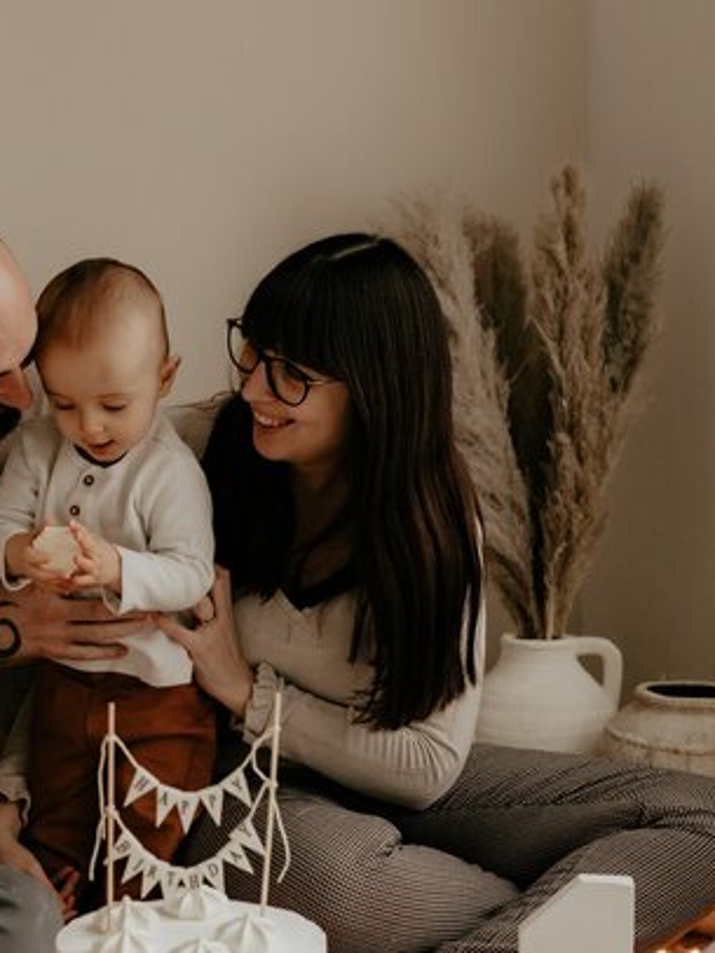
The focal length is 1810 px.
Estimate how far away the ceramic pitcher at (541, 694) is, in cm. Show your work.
Opposite edges: (480, 697), (621, 697)
Physical size: about 21.1 cm
Size in pixels = 621 - 480 = 141 px
Distance = focal length * physical size / size in pixels = 1810 * 21.1 / 141 = 270.9 cm
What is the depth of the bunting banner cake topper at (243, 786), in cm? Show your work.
Opposite edges: (111, 703), (111, 910)
Physical size: about 20.8 cm
Size in pixels = 910 - 703 = 207 px
Distance = focal length * physical size / size in pixels = 1810 * 20.8 / 207 = 181.9 cm
